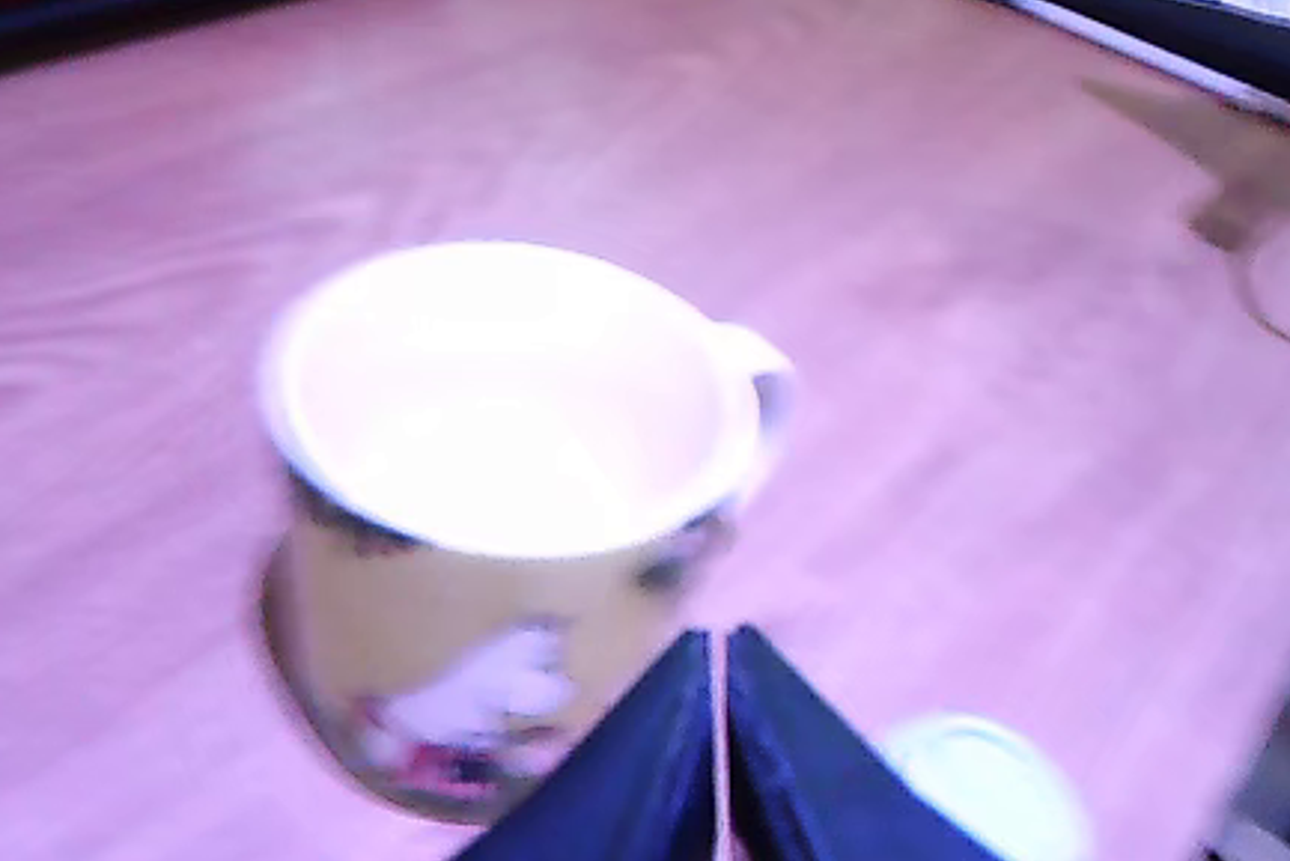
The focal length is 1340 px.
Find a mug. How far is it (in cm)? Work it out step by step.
Position in the image: (516, 436)
Endpoints: (322, 734), (602, 263)
Size in pixels = √((602 - 322)² + (734 - 263)²) = 548 px
Actual size ≈ 10.3 cm
Depth = focal length · actual size / size in pixels = 1340 · 10.3 / 548 = 25.2 cm
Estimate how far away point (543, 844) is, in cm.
8.7
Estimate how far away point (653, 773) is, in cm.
9.7
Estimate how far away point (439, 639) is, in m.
0.215
